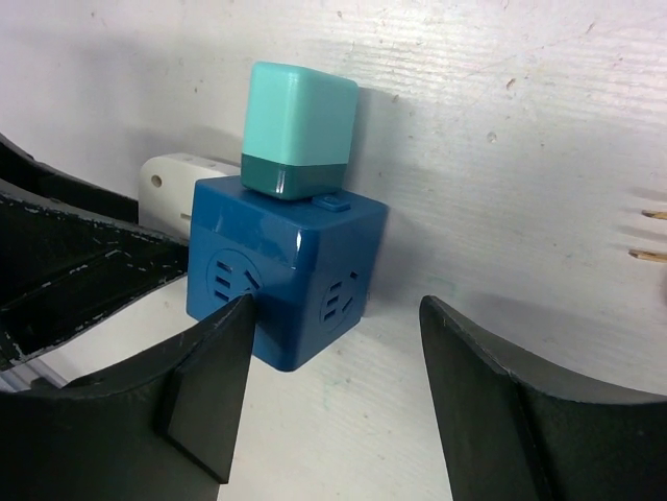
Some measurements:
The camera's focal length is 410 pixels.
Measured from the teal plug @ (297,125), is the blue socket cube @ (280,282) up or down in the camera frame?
down
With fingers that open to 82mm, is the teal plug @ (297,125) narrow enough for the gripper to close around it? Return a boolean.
True
